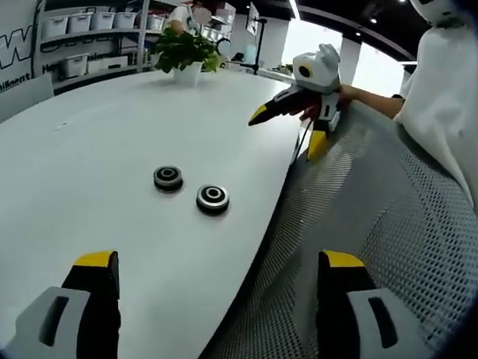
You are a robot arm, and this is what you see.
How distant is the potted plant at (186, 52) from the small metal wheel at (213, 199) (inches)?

31.4

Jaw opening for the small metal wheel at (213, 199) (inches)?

1.6

